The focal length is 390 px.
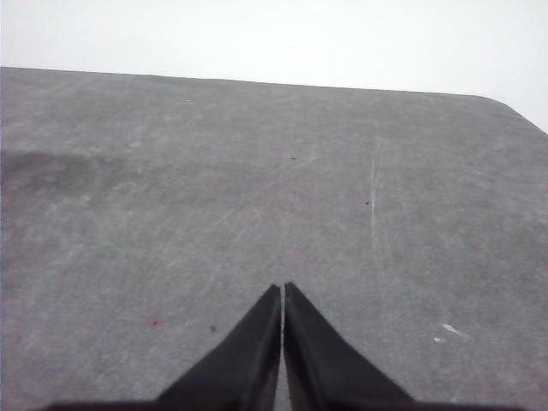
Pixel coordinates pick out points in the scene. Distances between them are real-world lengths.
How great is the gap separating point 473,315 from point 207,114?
423mm

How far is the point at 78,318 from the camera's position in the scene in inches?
9.78

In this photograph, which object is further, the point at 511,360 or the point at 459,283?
the point at 459,283

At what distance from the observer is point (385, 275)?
0.299m

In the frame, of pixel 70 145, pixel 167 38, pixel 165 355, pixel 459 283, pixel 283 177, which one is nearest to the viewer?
pixel 165 355

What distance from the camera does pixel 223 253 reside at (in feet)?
1.008

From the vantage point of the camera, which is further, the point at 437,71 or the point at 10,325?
the point at 437,71

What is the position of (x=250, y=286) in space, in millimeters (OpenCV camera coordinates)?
(-22, 59, 280)

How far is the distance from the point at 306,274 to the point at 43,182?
0.273 metres

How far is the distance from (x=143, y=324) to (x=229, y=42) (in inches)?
21.51

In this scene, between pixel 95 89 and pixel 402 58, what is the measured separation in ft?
1.669

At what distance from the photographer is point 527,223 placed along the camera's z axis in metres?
0.370

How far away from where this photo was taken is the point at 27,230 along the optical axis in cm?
31.5

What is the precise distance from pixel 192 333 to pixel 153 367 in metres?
0.030

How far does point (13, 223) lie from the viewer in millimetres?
323

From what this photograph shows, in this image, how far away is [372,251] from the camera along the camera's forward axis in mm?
322

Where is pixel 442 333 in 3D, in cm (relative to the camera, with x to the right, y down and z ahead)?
(10.6, 8.5, 25.6)

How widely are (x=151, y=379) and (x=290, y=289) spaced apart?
0.143 m

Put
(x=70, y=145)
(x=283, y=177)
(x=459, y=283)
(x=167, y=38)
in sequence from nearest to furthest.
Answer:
(x=459, y=283) < (x=283, y=177) < (x=70, y=145) < (x=167, y=38)

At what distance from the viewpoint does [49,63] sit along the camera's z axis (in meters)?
0.685

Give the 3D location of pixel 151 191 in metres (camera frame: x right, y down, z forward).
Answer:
(-0.126, -0.013, 0.376)

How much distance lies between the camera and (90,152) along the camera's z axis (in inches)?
17.04

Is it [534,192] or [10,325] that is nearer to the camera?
[10,325]
